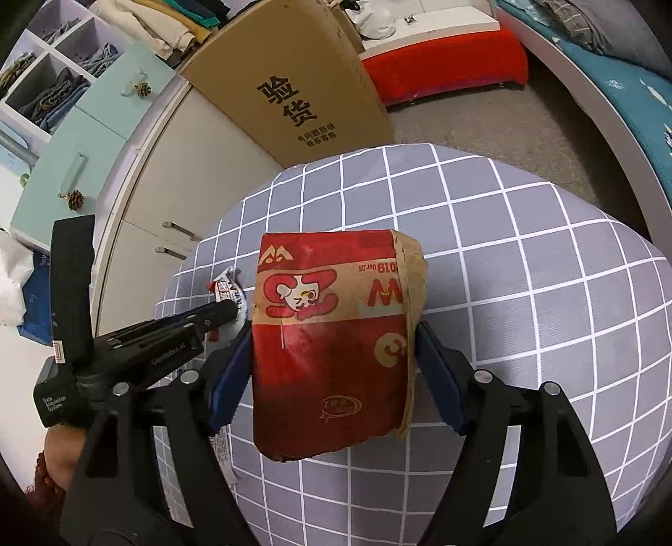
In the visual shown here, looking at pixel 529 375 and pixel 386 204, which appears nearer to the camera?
pixel 529 375

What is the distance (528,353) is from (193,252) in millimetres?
338

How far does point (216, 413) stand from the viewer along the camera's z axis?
0.06 metres

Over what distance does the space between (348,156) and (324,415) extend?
0.632 feet

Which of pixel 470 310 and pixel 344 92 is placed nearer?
pixel 470 310

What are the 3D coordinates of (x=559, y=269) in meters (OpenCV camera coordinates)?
(0.128, 0.006, 0.108)

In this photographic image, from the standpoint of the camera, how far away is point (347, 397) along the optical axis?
0.323 feet

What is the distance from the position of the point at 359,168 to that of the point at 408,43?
1.06 meters

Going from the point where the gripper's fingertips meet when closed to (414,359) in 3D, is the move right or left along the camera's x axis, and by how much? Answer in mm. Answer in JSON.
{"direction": "right", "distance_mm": 33}

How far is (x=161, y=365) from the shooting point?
10.7cm

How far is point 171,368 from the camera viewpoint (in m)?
0.11

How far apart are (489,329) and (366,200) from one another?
12.2 cm

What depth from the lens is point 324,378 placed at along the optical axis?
10.0 centimetres

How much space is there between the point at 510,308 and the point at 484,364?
0.113ft

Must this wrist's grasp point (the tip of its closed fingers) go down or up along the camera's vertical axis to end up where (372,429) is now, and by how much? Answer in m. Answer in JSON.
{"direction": "down", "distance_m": 0.040}

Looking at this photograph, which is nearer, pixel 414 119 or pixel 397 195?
pixel 397 195

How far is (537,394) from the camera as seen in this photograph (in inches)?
2.38

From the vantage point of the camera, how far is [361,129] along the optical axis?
86.5 cm

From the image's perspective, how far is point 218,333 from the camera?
0.698 feet

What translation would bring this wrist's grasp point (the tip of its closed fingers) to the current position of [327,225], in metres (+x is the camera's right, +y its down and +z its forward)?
(-0.009, -0.062, 0.067)

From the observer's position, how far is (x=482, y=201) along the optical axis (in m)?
0.14

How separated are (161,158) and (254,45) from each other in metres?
0.40

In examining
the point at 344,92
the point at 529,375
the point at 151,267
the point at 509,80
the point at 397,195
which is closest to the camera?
the point at 529,375

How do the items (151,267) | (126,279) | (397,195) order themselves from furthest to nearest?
1. (151,267)
2. (126,279)
3. (397,195)

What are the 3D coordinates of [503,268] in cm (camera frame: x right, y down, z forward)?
(9.5, 0.5, 12.7)

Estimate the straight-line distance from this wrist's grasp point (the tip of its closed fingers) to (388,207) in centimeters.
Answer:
9.3

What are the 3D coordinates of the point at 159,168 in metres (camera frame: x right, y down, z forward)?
(-0.474, -0.242, 0.541)
